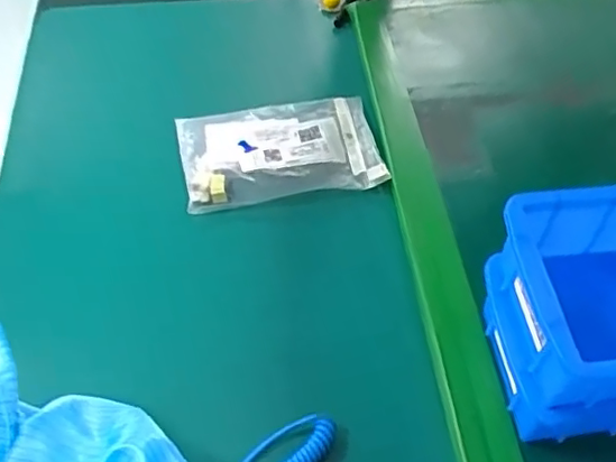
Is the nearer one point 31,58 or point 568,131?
point 568,131

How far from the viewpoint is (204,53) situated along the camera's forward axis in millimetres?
635

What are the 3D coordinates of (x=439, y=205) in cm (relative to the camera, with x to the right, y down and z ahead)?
(9.3, -1.8, 46.1)

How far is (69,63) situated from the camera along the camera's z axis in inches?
24.93

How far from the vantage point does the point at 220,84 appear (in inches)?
26.85

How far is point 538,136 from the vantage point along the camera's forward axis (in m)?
0.517

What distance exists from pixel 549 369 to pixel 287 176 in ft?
0.768

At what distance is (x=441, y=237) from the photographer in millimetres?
465

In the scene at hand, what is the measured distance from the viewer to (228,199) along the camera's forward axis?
45.4 centimetres

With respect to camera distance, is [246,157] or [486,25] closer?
[246,157]

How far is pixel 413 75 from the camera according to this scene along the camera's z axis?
50.8 centimetres

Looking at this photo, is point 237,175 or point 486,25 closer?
point 237,175

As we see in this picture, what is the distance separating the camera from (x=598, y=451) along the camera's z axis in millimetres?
356

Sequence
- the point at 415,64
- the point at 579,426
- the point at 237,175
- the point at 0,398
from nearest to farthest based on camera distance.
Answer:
1. the point at 0,398
2. the point at 579,426
3. the point at 237,175
4. the point at 415,64

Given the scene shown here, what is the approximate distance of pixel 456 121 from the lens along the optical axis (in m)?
0.495

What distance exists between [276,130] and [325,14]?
0.160m

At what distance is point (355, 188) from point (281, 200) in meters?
0.054

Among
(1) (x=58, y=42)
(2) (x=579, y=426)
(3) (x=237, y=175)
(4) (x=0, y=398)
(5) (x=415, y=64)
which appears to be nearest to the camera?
(4) (x=0, y=398)

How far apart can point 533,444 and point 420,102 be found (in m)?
0.260

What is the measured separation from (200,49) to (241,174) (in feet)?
0.731

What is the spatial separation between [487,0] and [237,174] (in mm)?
277

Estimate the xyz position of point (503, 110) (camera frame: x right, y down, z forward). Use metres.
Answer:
(0.150, -0.093, 0.501)

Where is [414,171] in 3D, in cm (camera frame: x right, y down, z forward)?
(7.6, -4.3, 46.3)
